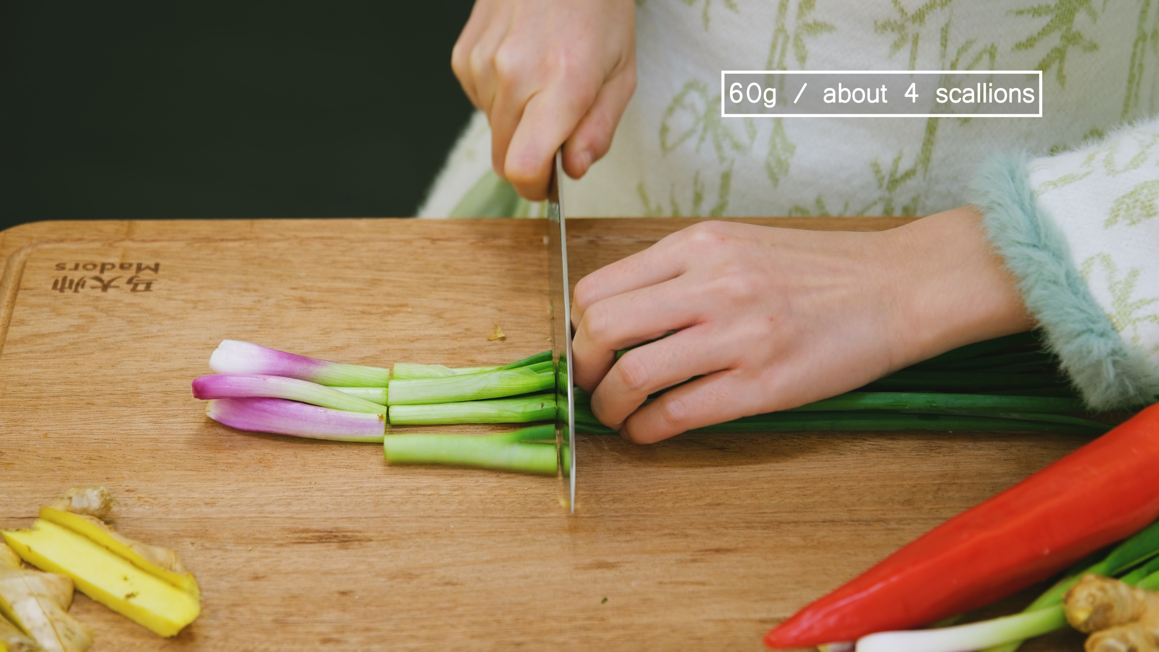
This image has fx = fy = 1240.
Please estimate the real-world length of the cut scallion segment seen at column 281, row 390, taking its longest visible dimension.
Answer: 6.1 cm.
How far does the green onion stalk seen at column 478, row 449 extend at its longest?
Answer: 5.3 cm.
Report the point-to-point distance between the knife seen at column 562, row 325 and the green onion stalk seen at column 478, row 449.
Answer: 4.7 cm.
